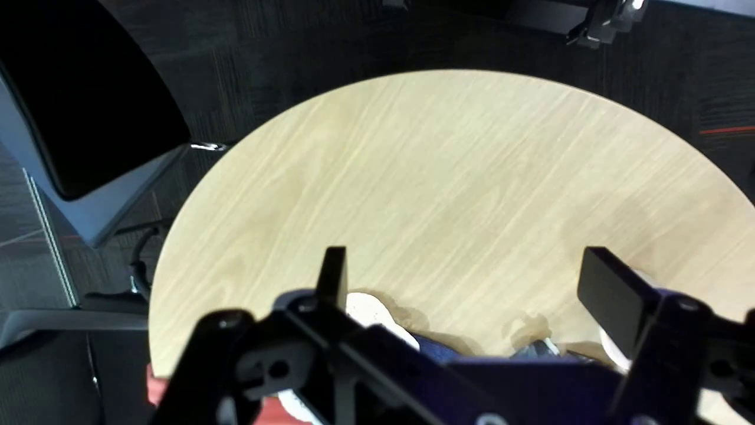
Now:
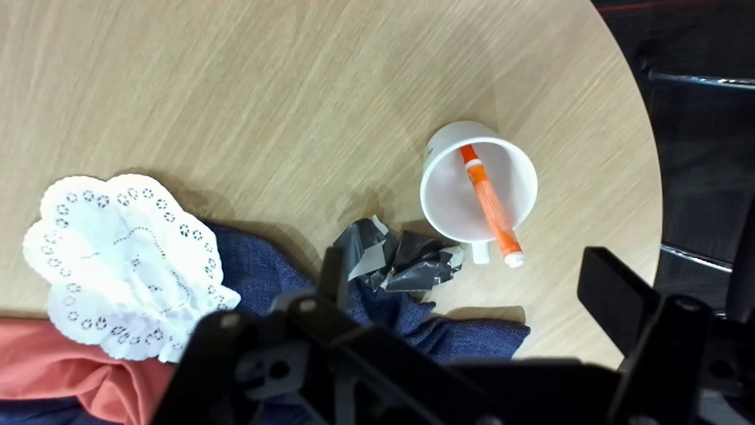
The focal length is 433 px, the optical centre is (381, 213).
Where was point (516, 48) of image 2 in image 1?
[672, 217]
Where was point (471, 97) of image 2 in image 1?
[633, 250]
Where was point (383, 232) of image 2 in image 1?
[554, 352]
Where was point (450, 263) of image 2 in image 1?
hidden
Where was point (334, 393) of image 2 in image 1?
on the gripper
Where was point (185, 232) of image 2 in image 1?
hidden
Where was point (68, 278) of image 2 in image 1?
hidden
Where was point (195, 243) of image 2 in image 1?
hidden
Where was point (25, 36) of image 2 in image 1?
[309, 201]
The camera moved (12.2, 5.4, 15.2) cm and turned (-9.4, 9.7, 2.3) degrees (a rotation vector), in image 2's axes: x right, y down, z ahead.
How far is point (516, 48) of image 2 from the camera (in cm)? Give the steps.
Same point in image 1: (672, 217)
Lens distortion: small
Without the rotation = (672, 217) rotated by (9.4, -9.7, -2.3) degrees = (577, 139)
Shift in y = 139 − 48 = 91 px
Pixels from centre = 139 − 213 = -74 px
Depth = (focal length × move down − pixels from centre × move ahead) ÷ shift = (433 × 5.4 − (-74) × 15.2) ÷ 91 = (2338.2 − (-1124.8)) ÷ 91 = 3463 ÷ 91 = 38.1 cm
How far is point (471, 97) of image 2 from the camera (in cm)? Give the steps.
Same point in image 1: (633, 250)
Lens distortion: small
Without the rotation = (633, 250) rotated by (9.4, -9.7, -2.3) degrees = (543, 171)
Shift in y = 171 − 97 = 74 px
Pixels from centre = 171 − 213 = -42 px
Depth = (focal length × move down − pixels from centre × move ahead) ÷ shift = (433 × 5.4 − (-42) × 15.2) ÷ 74 = (2338.2 − (-638.4)) ÷ 74 = 2976.6 ÷ 74 = 40.2 cm
